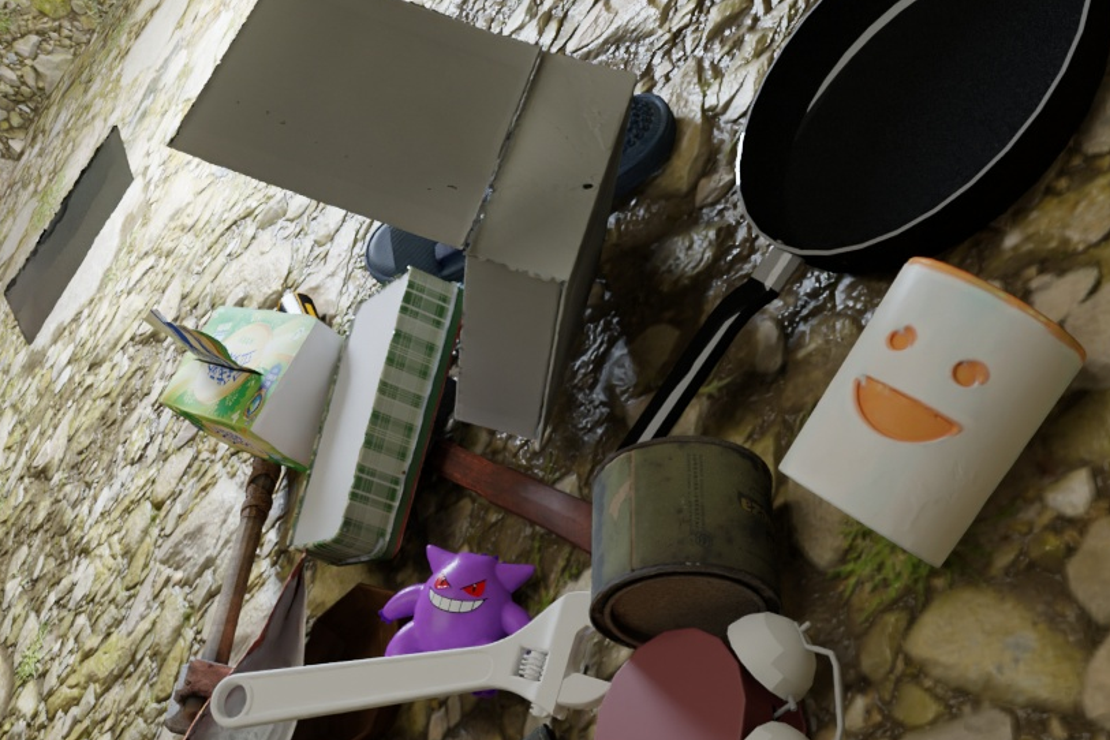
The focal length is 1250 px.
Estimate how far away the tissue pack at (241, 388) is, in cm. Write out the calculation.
Opposite edges: (181, 360), (326, 410)
Real span parallel to the image plane ≈ 12.2 cm
Span in the image = √((326 − 181)² + (410 − 360)²) = 153 px
Depth = focal length × real span ÷ span in the image = 1250 × 12.2 ÷ 153 = 99.7 cm
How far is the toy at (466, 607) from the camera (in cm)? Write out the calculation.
Opposite edges: (379, 616), (530, 616)
Real span parallel to the image plane ≈ 9.0 cm
Span in the image = 530 − 379 = 151 px
Depth = focal length × real span ÷ span in the image = 1250 × 9.0 ÷ 151 = 74.5 cm
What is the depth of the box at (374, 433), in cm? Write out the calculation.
Opposite edges: (420, 270), (334, 564)
Real span parallel to the image plane ≈ 21.7 cm
Span in the image = √((420 − 334)² + (564 − 270)²) = 306 px
Depth = focal length × real span ÷ span in the image = 1250 × 21.7 ÷ 306 = 88.6 cm
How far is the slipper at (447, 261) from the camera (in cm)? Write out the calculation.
Opposite edges: (376, 281), (677, 126)
Real span parallel to the image plane ≈ 23.8 cm
Span in the image = √((677 − 376)² + (281 − 126)²) = 339 px
Depth = focal length × real span ÷ span in the image = 1250 × 23.8 ÷ 339 = 87.8 cm
